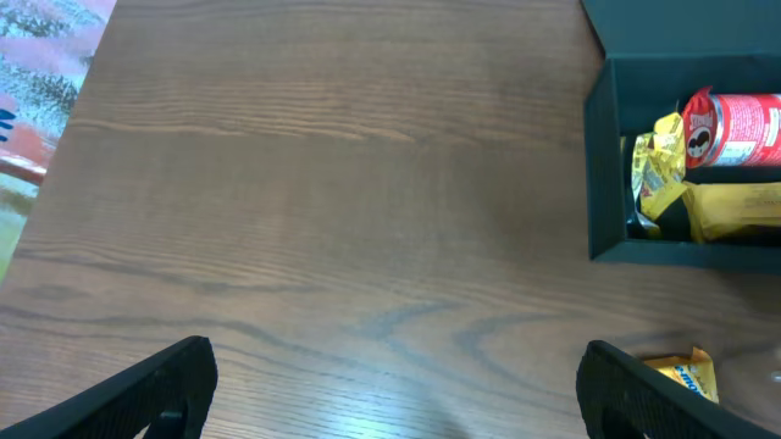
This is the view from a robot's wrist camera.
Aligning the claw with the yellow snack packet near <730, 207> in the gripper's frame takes 0.305 meters right and 0.075 meters down.
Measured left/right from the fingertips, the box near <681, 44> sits 0.269 meters right.
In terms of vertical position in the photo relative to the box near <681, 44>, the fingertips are further down.
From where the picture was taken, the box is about 0.367 meters away.
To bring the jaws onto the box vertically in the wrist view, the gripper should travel 0.058 meters up.
